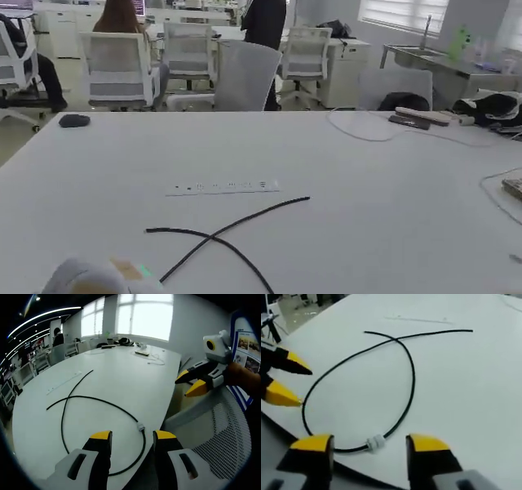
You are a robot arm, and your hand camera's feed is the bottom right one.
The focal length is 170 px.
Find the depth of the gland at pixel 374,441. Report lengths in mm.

290 mm

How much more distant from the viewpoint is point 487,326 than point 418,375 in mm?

134 mm

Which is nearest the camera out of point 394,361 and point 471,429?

point 471,429

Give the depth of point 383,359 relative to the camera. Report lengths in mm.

458 mm

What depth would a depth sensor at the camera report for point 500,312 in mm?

615 mm

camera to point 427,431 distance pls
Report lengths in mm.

302 mm

